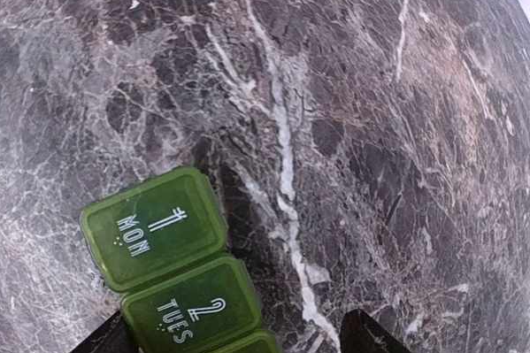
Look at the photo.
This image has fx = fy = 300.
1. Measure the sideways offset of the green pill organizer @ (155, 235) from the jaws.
2.4 cm to the left
